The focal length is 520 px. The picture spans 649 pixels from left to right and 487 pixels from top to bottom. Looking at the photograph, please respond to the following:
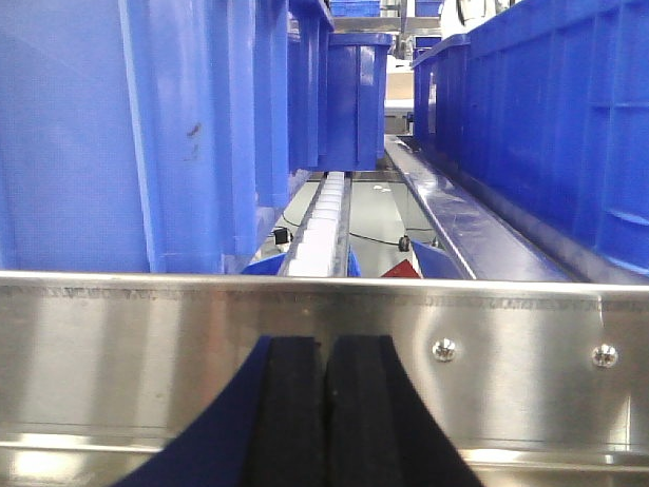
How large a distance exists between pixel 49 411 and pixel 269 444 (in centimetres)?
18.1

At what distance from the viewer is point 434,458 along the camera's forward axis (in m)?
0.075

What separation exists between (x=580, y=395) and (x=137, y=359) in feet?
0.599

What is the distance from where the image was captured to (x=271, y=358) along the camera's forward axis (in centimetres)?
10.1

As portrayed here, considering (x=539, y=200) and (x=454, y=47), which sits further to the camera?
(x=454, y=47)

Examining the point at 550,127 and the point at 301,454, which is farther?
the point at 550,127

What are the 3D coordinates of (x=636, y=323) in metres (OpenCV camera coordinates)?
(0.121, 0.031, 0.208)

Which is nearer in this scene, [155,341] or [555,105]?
[155,341]

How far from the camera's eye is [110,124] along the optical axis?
0.667 feet

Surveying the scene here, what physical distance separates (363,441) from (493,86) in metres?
0.453

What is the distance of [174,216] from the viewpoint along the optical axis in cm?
20.6

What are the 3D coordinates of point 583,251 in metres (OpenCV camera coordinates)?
(0.144, 0.004, 0.297)

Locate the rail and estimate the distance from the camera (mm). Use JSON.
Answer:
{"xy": [496, 361], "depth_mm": 215}

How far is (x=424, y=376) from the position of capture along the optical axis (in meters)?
0.219

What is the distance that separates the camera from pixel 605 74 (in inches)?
10.46

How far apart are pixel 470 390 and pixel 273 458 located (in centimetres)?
16.3

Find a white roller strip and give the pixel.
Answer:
[322,217]

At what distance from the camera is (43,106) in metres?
0.199

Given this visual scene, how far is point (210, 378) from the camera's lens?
0.221m

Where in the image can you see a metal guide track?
[464, 229]
